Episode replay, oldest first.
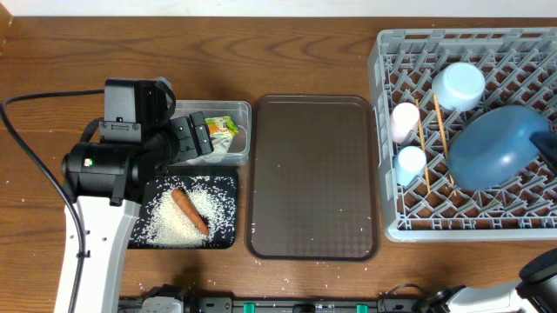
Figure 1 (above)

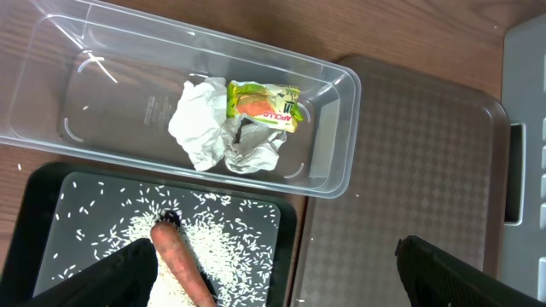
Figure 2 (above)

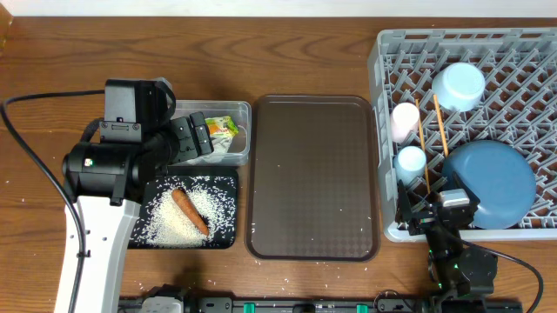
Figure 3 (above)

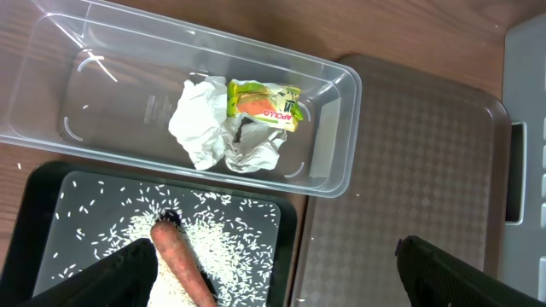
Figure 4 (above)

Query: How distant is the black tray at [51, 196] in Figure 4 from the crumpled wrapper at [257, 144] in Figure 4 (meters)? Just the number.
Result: 0.227
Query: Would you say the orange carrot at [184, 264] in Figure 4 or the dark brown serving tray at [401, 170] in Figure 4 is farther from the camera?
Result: dark brown serving tray
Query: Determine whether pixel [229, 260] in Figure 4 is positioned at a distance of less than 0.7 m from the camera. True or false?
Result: True.
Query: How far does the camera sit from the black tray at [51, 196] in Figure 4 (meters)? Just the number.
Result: 0.293
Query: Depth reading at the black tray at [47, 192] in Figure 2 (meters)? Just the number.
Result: 0.291
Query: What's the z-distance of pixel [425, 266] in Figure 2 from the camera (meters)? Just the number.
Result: 0.080
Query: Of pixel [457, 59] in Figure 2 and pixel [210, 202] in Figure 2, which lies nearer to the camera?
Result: pixel [210, 202] in Figure 2
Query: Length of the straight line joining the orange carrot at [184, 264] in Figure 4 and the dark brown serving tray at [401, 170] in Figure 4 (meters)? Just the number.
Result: 0.304
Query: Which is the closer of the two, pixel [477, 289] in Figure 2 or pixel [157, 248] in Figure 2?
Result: pixel [477, 289] in Figure 2
